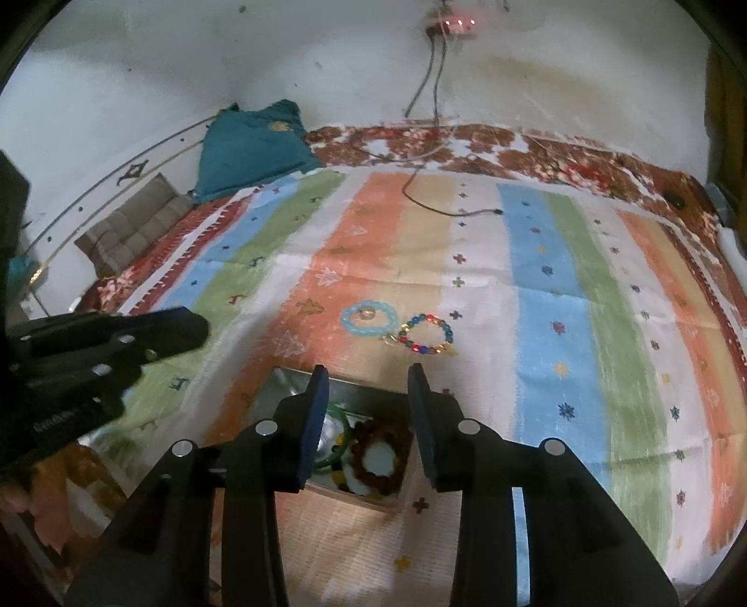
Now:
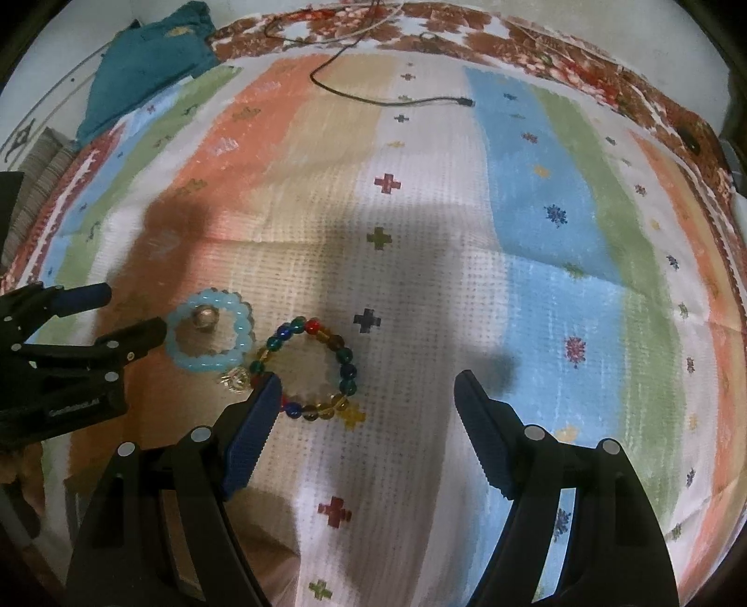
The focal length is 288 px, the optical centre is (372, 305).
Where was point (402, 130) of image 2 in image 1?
[463, 231]
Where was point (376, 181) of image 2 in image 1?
[454, 257]
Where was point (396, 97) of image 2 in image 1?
[457, 210]
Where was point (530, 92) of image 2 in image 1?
[540, 197]
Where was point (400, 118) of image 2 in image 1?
[461, 224]
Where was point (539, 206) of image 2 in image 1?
[538, 266]
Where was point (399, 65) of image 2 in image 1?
[456, 185]
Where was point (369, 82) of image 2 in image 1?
[440, 199]
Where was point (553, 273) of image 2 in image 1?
[543, 294]
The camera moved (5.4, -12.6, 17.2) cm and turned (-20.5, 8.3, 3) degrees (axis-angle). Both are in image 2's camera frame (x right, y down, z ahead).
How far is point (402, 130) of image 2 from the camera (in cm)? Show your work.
In image 1: (463, 231)
Lens distortion: too large to triangulate
Depth ≈ 23.9 cm
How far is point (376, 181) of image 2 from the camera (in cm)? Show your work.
In image 1: (454, 257)
Lens distortion: too large to triangulate
Depth ≈ 20.9 cm
